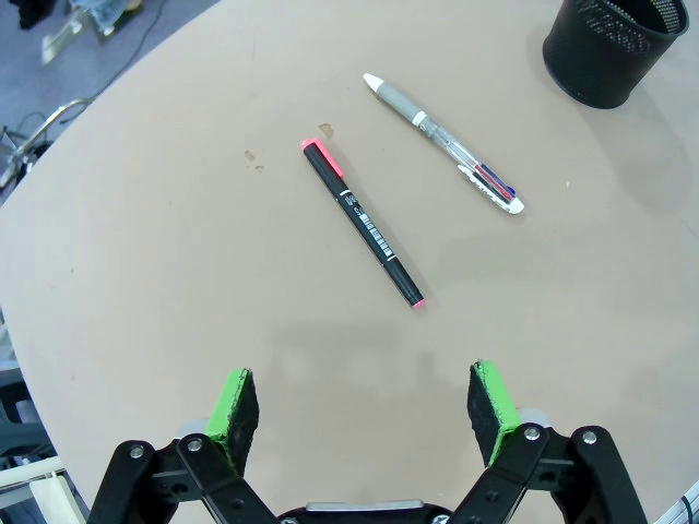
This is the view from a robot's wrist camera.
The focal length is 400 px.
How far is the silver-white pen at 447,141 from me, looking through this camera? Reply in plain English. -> It's roughly 245 mm from the lens.
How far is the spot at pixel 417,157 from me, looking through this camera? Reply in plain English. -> It's roughly 253 mm from the lens.
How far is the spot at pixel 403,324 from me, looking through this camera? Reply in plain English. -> It's roughly 241 mm from the lens.
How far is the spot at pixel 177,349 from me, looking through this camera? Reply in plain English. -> It's roughly 263 mm from the lens.
